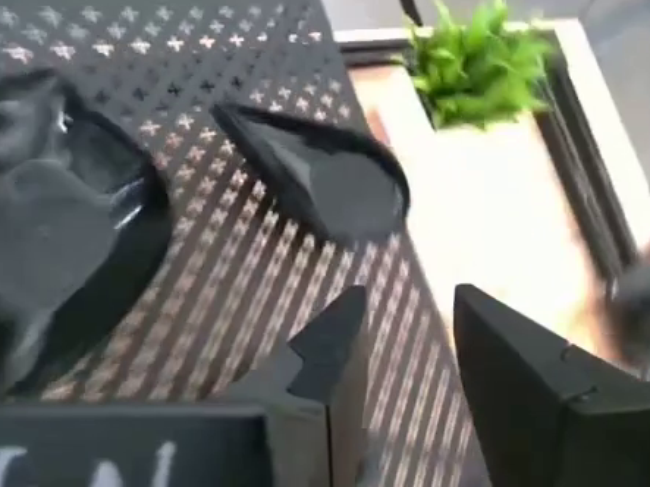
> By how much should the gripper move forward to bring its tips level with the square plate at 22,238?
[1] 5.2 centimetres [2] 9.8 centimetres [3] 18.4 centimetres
1
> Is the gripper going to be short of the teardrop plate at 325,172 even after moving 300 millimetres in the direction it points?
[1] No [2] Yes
1
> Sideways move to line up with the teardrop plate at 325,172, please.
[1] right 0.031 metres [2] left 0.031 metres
2
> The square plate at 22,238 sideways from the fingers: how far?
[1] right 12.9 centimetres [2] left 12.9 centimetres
2
